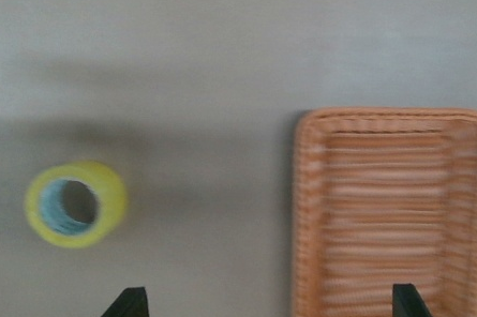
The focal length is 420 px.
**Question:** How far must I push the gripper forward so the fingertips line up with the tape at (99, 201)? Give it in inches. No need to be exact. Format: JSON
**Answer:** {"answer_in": 14}

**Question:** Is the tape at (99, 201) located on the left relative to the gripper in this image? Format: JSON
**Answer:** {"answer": true}

